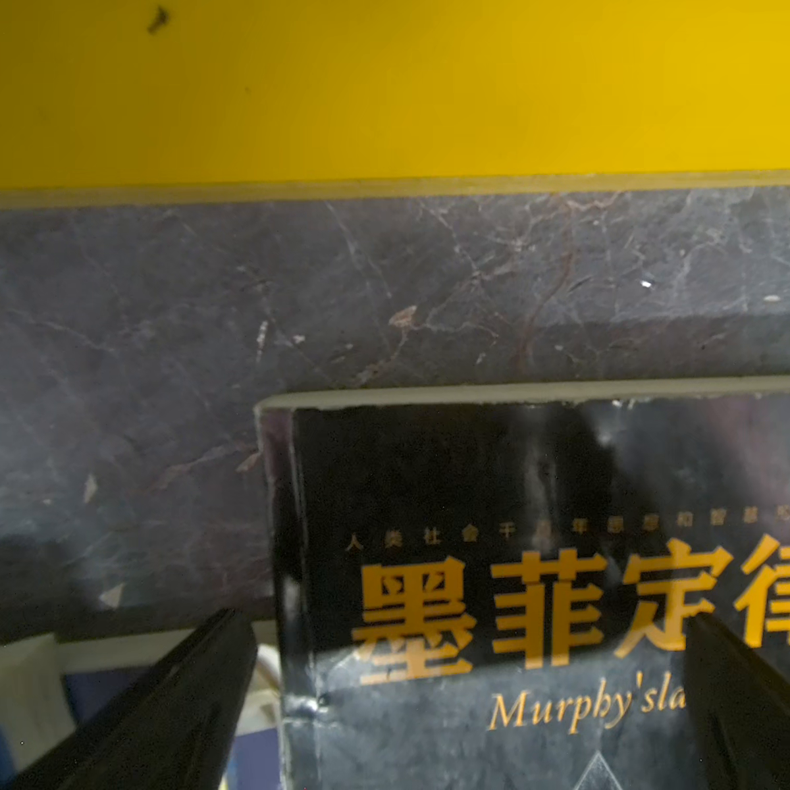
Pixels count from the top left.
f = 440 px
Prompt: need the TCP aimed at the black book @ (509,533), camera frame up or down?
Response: Up

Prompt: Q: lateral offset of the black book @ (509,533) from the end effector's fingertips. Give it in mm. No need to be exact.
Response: 10 millimetres to the right

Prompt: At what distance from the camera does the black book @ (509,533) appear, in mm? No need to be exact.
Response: 93 millimetres

